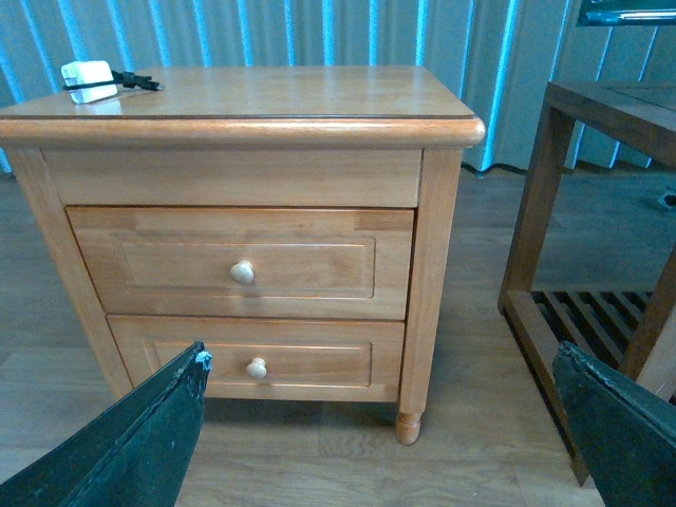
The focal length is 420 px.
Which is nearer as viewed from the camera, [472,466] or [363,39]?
[472,466]

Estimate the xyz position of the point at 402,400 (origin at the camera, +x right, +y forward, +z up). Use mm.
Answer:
(89, 582, -197)

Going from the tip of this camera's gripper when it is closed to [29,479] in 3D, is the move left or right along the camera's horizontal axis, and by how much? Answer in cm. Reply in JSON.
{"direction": "left", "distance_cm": 5.3}

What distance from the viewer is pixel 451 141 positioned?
374 millimetres

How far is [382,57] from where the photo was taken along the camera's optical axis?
1410mm

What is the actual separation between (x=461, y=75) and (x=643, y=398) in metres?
1.584

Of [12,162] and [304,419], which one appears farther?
[304,419]

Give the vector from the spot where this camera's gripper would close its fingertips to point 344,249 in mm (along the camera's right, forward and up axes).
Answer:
(-1, 354, 32)

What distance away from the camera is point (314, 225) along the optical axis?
1.446 feet

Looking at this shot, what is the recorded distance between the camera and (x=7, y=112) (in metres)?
0.405

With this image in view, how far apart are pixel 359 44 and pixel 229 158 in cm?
117.6

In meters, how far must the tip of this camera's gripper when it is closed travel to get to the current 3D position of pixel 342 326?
0.417

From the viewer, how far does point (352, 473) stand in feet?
2.001

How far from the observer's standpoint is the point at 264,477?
1.989 ft

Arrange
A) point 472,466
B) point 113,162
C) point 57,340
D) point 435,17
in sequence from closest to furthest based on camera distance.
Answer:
point 113,162 → point 472,466 → point 57,340 → point 435,17

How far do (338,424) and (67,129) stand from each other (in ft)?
1.802

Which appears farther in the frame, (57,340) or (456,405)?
(57,340)

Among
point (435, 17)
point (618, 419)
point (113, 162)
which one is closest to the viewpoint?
point (618, 419)

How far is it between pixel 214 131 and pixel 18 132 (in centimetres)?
18.8

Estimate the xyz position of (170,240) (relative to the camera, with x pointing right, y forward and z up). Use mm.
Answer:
(-184, 459, 20)

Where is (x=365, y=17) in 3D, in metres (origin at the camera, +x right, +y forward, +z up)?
(0.088, 1.346, 0.779)

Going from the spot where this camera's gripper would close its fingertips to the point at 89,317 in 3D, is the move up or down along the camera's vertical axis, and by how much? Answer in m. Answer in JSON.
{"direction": "down", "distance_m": 0.051}

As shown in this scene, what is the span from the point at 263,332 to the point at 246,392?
0.119 m

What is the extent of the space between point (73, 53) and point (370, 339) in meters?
1.480

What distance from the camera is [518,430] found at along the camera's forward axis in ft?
2.185

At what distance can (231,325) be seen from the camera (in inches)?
20.46

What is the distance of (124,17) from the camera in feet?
4.428
